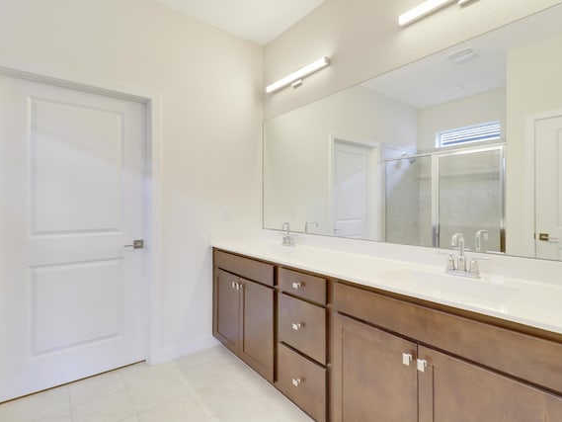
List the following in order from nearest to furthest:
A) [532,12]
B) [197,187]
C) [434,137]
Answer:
[532,12] < [434,137] < [197,187]

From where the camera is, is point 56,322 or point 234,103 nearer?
point 56,322

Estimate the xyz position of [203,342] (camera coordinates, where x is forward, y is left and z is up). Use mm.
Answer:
(2546, 620, -1063)

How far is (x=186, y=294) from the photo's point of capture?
8.07ft

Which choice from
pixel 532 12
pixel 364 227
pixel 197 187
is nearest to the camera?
pixel 532 12

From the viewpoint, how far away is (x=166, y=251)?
2.36 metres

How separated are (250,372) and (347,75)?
2159 millimetres

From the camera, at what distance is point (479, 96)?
1.47 meters

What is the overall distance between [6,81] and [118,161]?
0.71 metres

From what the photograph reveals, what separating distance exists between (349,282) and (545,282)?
78 cm

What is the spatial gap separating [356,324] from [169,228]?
62.1 inches

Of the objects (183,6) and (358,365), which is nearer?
(358,365)

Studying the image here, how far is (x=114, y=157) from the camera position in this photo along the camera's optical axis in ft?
7.29

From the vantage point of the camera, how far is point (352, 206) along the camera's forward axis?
2.11m

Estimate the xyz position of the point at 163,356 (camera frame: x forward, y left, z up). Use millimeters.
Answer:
(2347, 869, -1078)

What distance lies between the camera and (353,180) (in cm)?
212

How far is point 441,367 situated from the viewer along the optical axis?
1.08m

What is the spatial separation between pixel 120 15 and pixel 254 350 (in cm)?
241

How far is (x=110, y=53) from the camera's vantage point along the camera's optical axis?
6.95ft

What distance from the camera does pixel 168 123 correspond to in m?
2.36

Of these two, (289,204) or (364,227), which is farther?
(289,204)

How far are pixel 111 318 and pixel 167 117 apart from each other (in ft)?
4.92

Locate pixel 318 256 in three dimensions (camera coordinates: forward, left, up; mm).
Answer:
(2087, -254, -305)
